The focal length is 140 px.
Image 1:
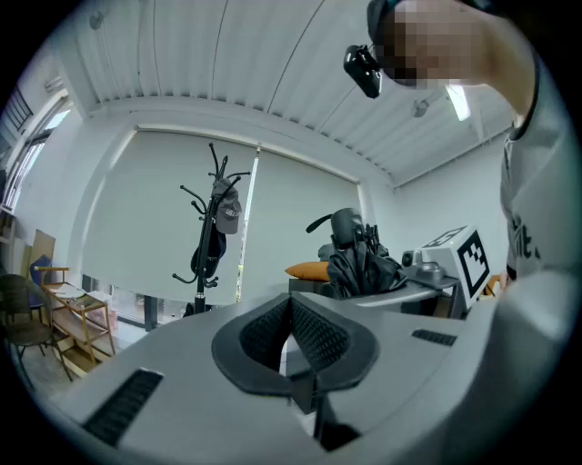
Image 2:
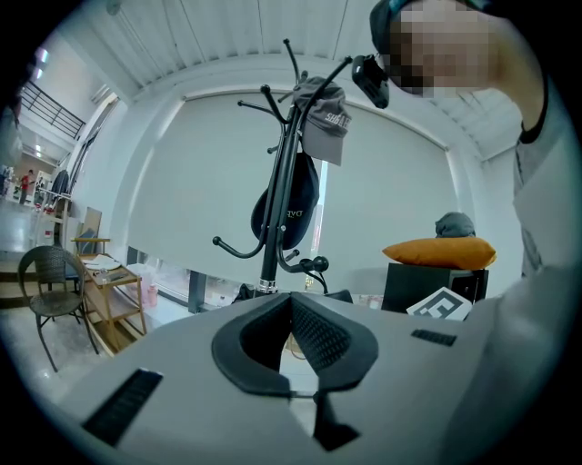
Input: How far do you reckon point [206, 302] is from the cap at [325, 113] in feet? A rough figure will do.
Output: 4 ft or so.
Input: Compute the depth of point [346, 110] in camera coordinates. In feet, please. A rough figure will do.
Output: I'd estimate 3 ft.
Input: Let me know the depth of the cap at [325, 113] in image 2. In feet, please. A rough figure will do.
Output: Roughly 1 ft.
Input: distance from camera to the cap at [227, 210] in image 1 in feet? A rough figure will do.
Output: 2 ft.
